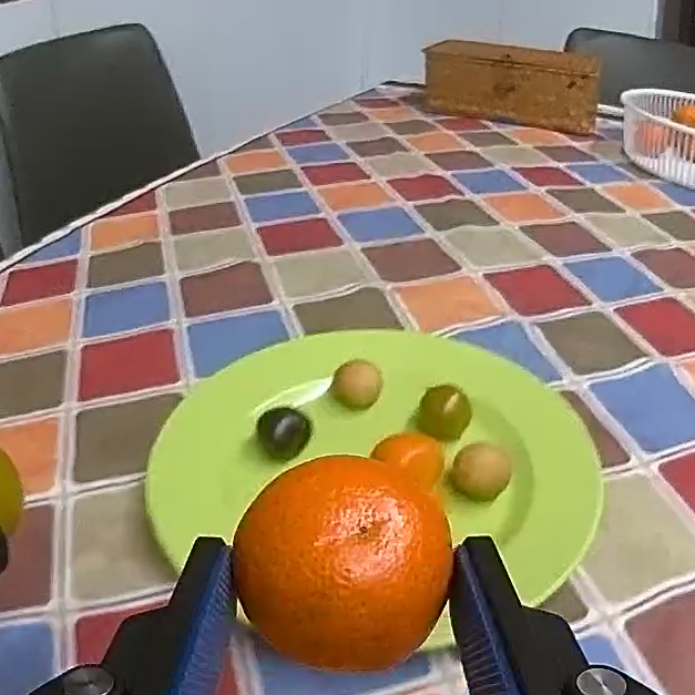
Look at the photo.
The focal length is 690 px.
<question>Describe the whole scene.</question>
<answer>A table with a multicolored checkered cover holds a green plate with small round items in dark, tan, olive and orange colors, and a gripper holds a bright orange citrus fruit in front of it. Farther back on the table are a brown box and a white basket with orange items inside. Dark chairs stand around the table near a pale wall.</answer>
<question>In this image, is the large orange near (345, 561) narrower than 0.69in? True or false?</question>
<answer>false</answer>
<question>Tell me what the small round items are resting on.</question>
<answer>The small round items are on a green plate.</answer>
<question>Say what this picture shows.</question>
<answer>A gripper holds an orange citrus fruit over a green plate with several small round items on it, on a table with a colorful checkered cover.</answer>
